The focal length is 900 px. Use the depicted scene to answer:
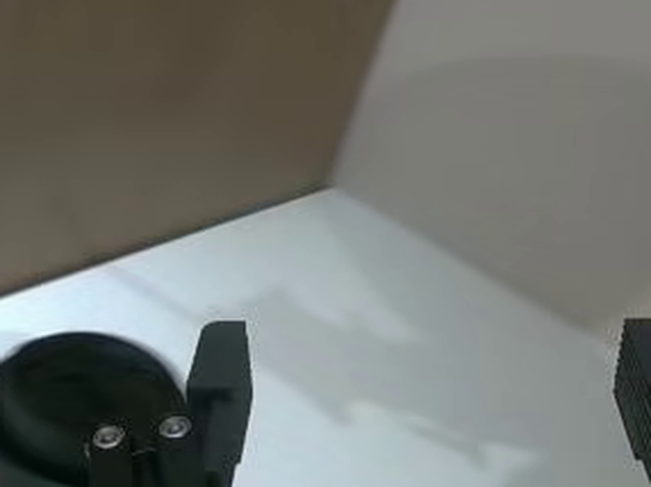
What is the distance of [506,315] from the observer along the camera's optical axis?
795mm

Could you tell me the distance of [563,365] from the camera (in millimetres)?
747

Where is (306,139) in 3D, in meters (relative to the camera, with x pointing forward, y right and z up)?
(0.829, -0.017, 0.096)

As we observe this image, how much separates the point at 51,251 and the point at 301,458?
0.22 m

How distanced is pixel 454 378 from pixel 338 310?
0.10 metres

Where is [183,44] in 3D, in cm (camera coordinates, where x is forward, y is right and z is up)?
(60.8, -9.6, 13.5)

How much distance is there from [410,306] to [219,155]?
19.9 centimetres

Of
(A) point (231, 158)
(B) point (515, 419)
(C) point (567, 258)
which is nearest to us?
(B) point (515, 419)

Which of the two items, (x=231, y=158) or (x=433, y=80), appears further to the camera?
(x=433, y=80)

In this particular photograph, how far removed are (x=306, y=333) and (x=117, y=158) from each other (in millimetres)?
182

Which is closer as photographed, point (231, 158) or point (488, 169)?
point (231, 158)

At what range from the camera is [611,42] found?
0.72 meters

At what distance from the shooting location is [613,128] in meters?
0.74

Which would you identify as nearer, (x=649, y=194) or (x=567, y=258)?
(x=649, y=194)

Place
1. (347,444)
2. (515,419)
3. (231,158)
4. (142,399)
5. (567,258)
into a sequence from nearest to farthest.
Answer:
(142,399), (347,444), (515,419), (231,158), (567,258)

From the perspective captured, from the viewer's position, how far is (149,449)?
0.543 ft

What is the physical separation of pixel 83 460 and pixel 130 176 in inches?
12.93

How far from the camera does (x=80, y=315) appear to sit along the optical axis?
0.59m

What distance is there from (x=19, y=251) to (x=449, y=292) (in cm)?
37.3

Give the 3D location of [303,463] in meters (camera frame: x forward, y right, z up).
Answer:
(0.538, -0.012, -0.127)

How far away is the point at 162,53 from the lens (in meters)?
0.60

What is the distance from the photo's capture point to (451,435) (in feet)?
1.99

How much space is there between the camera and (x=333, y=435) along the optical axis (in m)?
0.57
